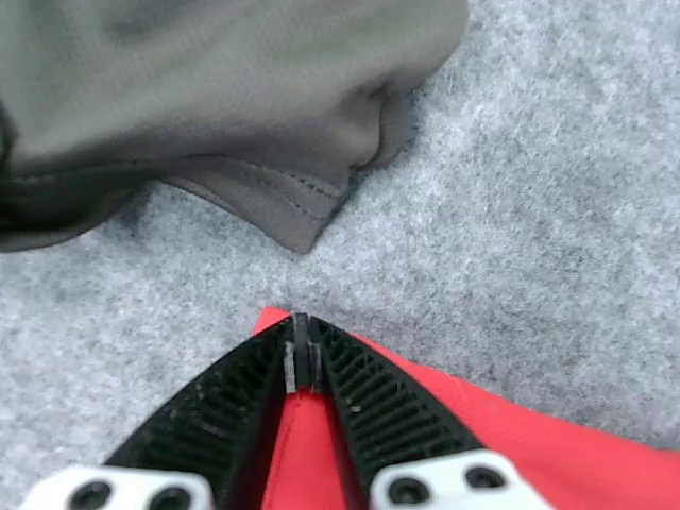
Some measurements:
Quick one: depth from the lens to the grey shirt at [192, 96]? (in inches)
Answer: Close to 3.6 inches.
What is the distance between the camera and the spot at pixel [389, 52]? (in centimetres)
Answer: Estimated at 9.7 centimetres.
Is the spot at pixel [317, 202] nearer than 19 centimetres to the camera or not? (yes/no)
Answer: Yes.
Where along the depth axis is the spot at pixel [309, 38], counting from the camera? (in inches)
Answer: Around 3.7 inches.
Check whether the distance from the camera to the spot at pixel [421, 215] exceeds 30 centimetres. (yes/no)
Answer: No.
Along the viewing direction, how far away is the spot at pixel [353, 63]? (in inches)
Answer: That's 3.8 inches.
